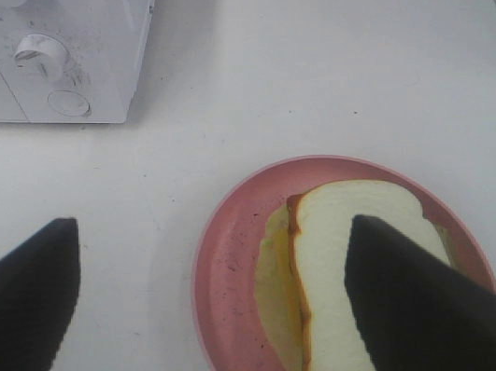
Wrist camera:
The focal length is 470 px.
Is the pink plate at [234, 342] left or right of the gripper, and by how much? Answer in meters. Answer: Should be 0.018 meters to the right.
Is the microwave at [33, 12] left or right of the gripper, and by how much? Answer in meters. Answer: Should be 0.123 meters to the left.
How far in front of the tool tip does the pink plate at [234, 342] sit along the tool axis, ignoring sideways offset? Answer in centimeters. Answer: Something like 14.9 centimeters.
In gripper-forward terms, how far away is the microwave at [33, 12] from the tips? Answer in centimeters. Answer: Roughly 24.4 centimeters ahead of the tips.
